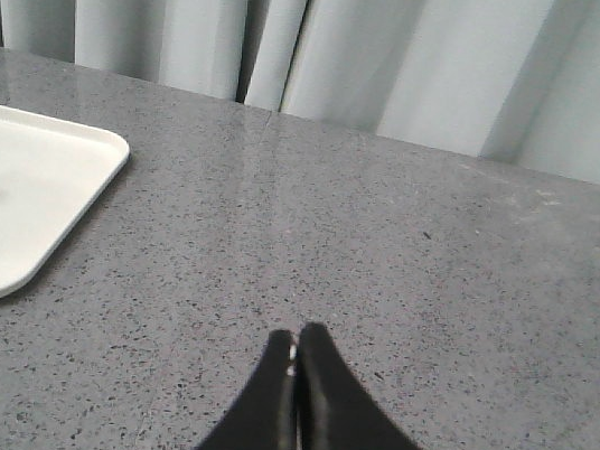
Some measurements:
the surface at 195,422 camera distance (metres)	0.28
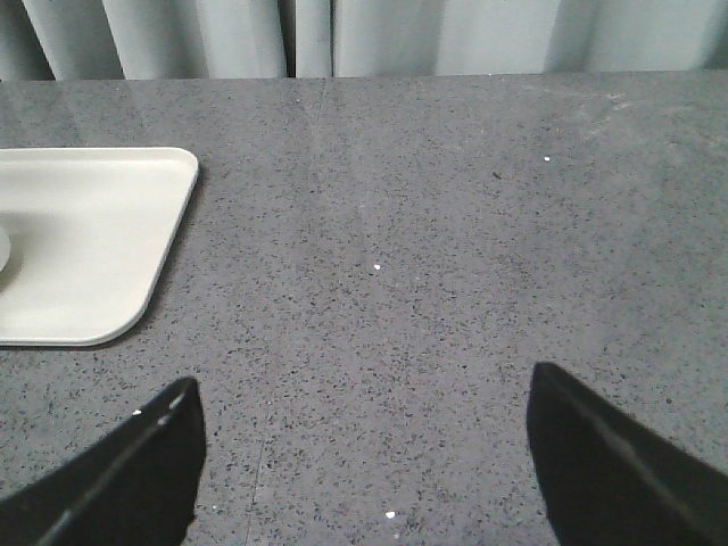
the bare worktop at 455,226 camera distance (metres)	0.44
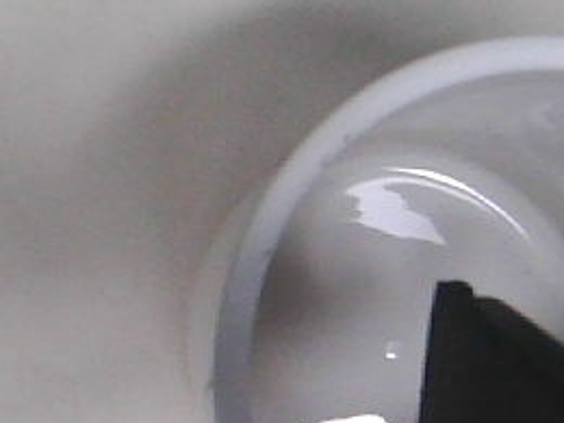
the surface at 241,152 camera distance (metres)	0.22
